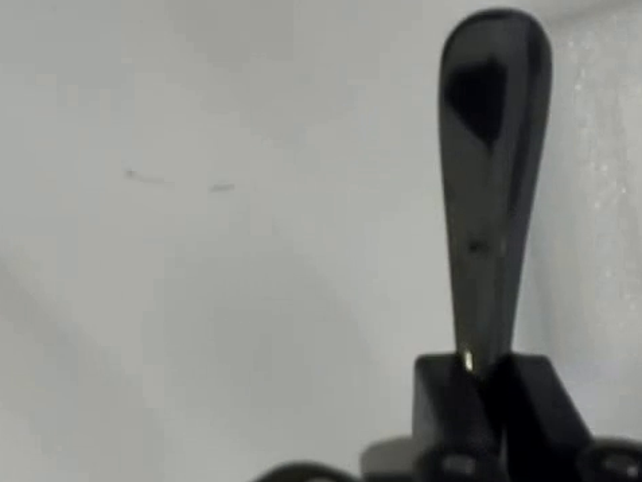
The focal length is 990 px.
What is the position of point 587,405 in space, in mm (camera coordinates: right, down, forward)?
(100, 62, 368)

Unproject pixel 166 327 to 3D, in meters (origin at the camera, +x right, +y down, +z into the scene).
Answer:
(-0.040, 0.023, 0.256)

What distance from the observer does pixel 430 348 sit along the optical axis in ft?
1.035

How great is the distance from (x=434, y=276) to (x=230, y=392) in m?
0.081

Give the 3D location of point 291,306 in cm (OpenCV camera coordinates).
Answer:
(-0.8, 1.9, 28.0)

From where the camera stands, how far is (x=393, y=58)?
0.296 metres

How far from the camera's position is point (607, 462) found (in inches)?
5.05

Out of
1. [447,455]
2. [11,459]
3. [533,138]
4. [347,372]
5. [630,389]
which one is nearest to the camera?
[447,455]

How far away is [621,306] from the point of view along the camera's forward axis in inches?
13.01

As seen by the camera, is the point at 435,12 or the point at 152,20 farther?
the point at 435,12

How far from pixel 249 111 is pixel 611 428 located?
20.3 cm

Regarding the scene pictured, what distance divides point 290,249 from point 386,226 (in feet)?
0.120

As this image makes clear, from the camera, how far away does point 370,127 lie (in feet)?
0.959

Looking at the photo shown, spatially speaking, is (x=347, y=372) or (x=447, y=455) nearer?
(x=447, y=455)

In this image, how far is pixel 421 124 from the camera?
30.5 centimetres

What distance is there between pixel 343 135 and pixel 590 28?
0.086 meters

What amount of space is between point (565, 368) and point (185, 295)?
0.163 metres

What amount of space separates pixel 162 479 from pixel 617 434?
202 millimetres

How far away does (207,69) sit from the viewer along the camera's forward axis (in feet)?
0.846

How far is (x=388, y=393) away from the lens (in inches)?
12.03

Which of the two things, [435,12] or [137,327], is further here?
[435,12]

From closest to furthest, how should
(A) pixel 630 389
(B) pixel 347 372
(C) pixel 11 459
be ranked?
(C) pixel 11 459, (B) pixel 347 372, (A) pixel 630 389

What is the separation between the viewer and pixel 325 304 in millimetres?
288
